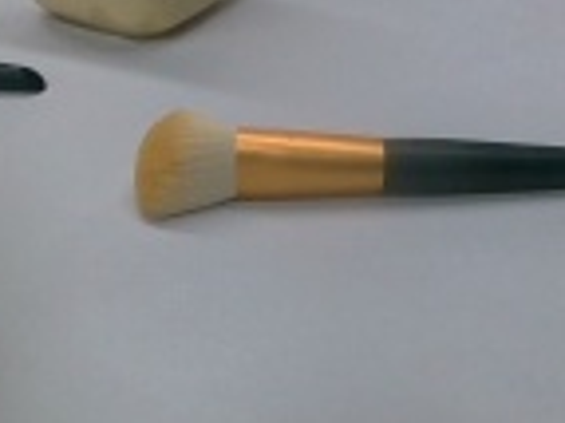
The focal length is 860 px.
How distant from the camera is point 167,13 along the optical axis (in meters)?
0.363

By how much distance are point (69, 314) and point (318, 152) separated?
89 mm

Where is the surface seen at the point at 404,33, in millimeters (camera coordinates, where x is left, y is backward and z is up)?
(-53, -371, 78)

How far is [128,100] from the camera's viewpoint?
0.329 meters

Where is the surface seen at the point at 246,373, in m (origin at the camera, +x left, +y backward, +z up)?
(0.009, -0.216, -0.040)

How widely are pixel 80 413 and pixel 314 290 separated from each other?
0.230ft

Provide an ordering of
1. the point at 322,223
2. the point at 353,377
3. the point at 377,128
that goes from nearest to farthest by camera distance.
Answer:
the point at 353,377
the point at 322,223
the point at 377,128

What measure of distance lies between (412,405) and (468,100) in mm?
151

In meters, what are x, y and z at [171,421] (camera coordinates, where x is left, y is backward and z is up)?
(0.026, -0.204, -0.049)

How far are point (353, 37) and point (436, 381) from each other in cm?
19.6

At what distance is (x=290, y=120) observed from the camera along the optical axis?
31.3cm

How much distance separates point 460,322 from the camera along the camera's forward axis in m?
0.228

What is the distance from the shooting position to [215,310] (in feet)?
0.768

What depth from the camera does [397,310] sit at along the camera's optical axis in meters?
0.232

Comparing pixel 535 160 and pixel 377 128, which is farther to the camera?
pixel 377 128

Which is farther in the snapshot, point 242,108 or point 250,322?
point 242,108

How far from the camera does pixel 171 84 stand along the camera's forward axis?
1.109ft

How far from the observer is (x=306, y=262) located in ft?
0.818

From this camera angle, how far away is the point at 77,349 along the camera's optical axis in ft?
0.734

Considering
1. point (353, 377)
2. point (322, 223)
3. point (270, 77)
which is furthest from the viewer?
point (270, 77)

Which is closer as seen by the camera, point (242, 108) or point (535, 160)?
point (535, 160)

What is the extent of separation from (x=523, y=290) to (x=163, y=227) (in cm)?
10.7

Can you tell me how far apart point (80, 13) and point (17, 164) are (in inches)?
4.25
